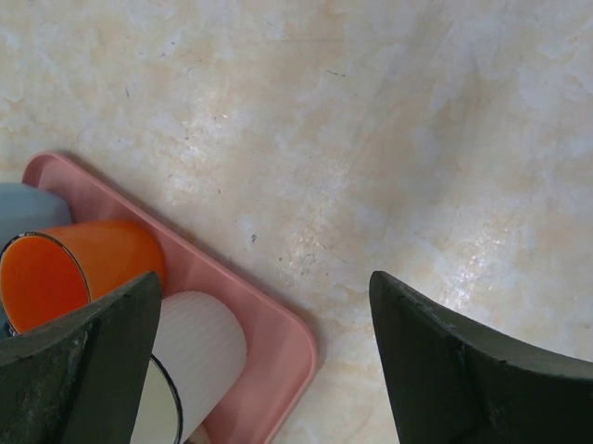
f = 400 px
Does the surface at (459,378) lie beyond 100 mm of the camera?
no
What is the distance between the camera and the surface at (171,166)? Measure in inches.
12.3
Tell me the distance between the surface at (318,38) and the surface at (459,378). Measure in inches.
9.4
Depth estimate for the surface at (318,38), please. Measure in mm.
264
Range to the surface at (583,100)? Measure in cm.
22.6
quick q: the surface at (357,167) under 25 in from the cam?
yes
